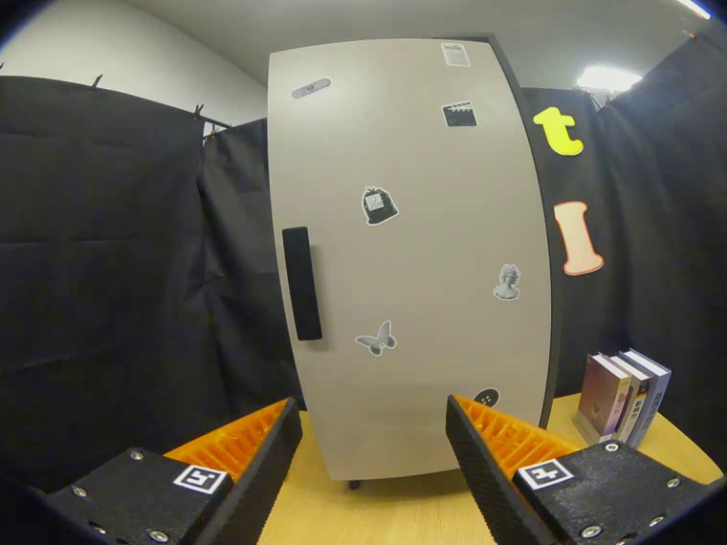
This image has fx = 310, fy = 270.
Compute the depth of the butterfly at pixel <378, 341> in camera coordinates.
13.7 inches
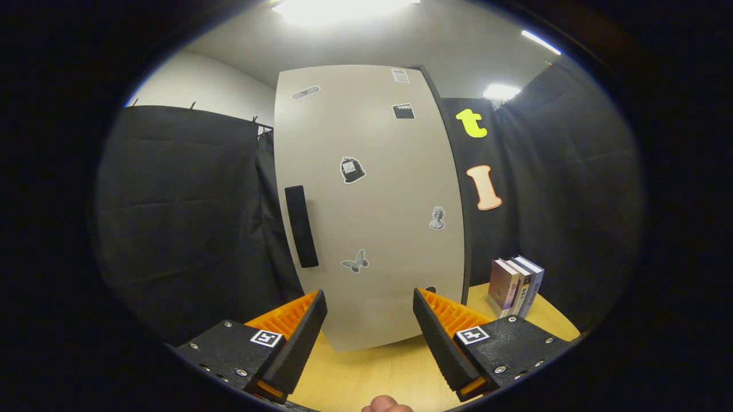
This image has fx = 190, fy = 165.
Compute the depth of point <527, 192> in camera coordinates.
33.1 inches
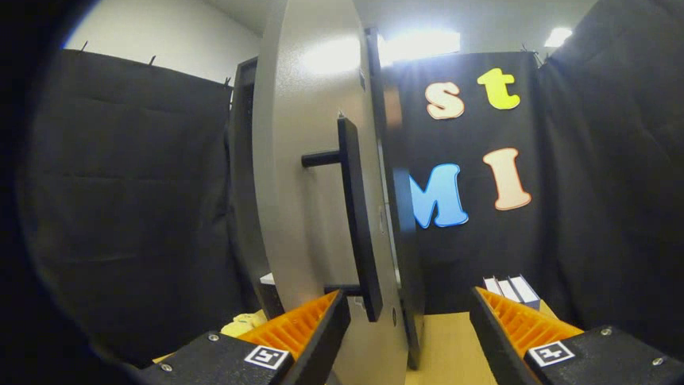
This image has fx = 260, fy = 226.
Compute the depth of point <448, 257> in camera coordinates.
40.5 inches
